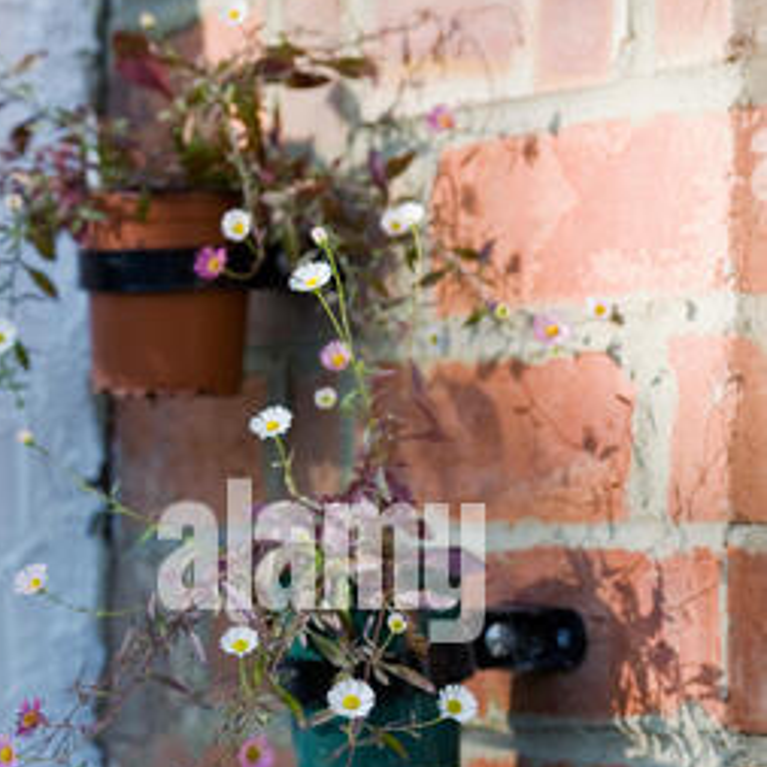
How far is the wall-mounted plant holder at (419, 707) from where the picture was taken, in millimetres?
1060

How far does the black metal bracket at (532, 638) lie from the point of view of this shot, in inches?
42.6

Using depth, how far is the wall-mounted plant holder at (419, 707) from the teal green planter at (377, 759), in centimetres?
2.6

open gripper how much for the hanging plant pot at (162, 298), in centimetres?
7.8

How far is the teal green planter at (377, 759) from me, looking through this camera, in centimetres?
106.6

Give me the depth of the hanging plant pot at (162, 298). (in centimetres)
113.6

